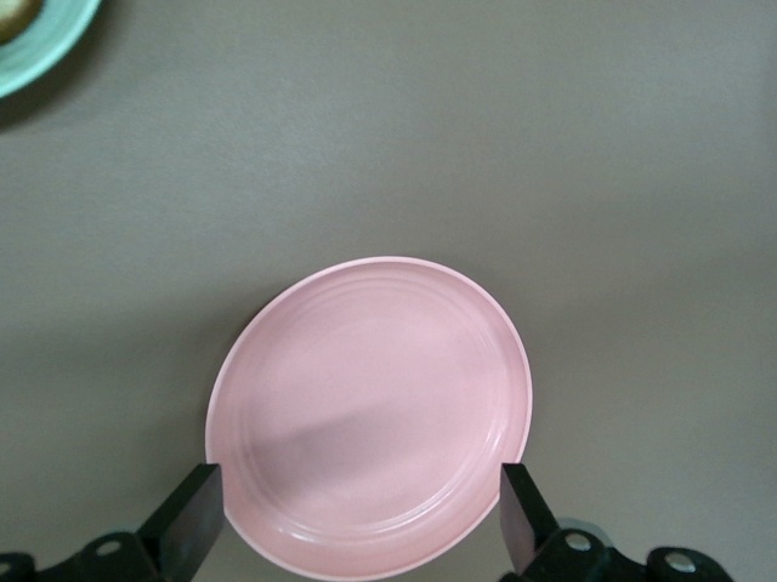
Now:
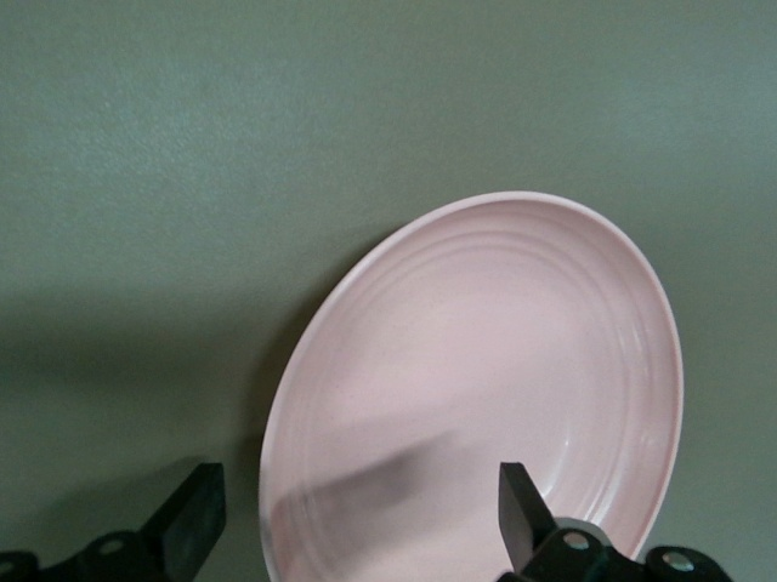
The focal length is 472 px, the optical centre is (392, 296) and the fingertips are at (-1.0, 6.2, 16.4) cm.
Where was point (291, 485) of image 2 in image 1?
[234, 446]
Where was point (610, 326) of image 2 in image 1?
[475, 336]
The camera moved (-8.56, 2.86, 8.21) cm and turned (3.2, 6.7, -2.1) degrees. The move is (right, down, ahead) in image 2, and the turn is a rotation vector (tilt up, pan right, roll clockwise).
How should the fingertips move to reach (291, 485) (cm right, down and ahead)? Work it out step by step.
Same point in image 1: (234, 446)
Lens distortion: small
Without the rotation = (234, 446) rotated by (-3.2, -6.7, 2.1) degrees = (159, 476)
Disparity in x = 159 - 291 = -132 px
Pixels from centre = 159 - 392 = -233 px
Depth = (focal length × move right - pixels from centre × move ahead) / disparity = (472 × (-8.56) - (-233) × 8.21) / (-132) = (-4040.32 - (-1912.93)) / (-132) = -2127.39 / (-132) = 16.1 cm
Right of the camera = (x - centre x) × depth / focal length = (291 - 392) × 16.1 / 472 = -3.4 cm
Down from the camera = (y - centre y) × depth / focal length = (485 - 296) × 16.1 / 472 = 6.4 cm
Offset = (right, down, depth) - fingertips = (-3.4, 6.4, 16.1) - (-1.0, 6.2, 16.4) = (-2.4, 0.2, -0.3) cm
Would closing now pinch that exact spot? maybe
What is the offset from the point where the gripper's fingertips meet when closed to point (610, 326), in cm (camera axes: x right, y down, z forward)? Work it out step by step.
Same point in image 1: (475, 336)
Lens distortion: small
Without the rotation = (475, 336) rotated by (-3.2, -6.7, 2.1) degrees = (417, 364)
Disparity in x = 417 - 610 = -193 px
Pixels from centre = 417 - 392 = 25 px
Depth = (focal length × move right - pixels from centre × move ahead) / disparity = (472 × (-8.56) - 25 × 8.21) / (-193) = (-4040.32 - 205.25) / (-193) = -4245.57 / (-193) = 22.0 cm
Right of the camera = (x - centre x) × depth / focal length = (610 - 392) × 22.0 / 472 = 10.2 cm
Down from the camera = (y - centre y) × depth / focal length = (326 - 296) × 22.0 / 472 = 1.4 cm
Offset = (right, down, depth) - fingertips = (10.2, 1.4, 22.0) - (-1.0, 6.2, 16.4) = (11.2, -4.8, 5.6) cm
Would closing now pinch that exact spot? no
